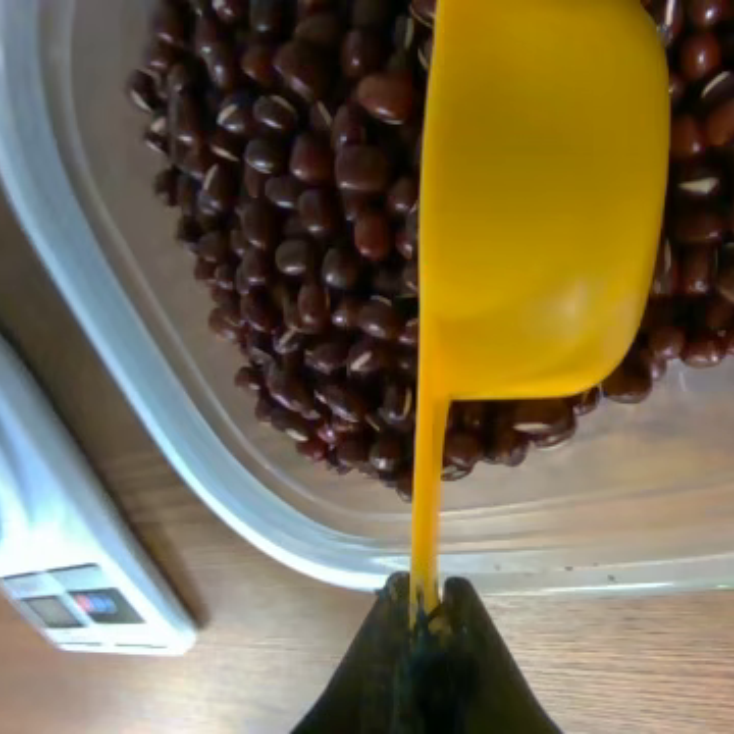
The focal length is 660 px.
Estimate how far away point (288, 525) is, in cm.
11.8
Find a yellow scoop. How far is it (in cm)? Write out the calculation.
Pixel: (547, 92)
Opposite edges: (420, 305), (640, 314)
Size in pixels = sqrt((640 - 420)**2 + (314 - 305)**2) = 220 px
Actual size ~ 3.0 cm
Distance = focal length * actual size / size in pixels = 660 * 3.0 / 220 = 9.0 cm
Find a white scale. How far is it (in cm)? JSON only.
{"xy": [70, 567], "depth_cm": 32.0}
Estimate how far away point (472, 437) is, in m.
0.104
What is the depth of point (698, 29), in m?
0.086
